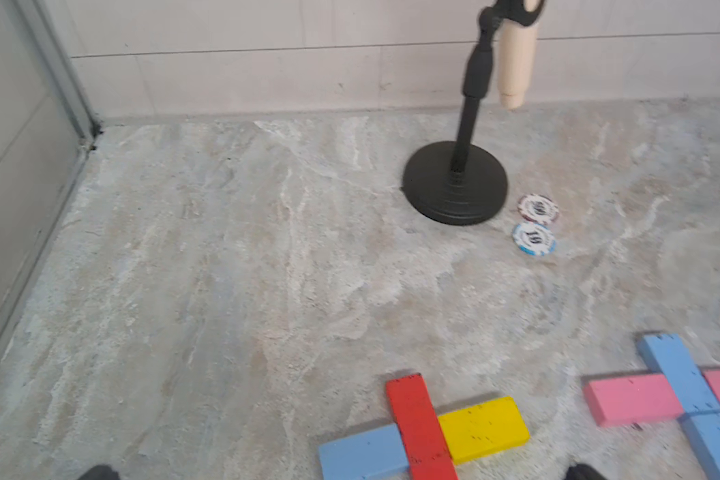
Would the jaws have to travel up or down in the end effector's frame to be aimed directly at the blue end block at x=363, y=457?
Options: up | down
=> down
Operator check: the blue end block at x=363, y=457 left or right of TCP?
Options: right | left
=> right
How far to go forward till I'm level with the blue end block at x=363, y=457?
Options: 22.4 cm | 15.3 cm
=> 15.3 cm
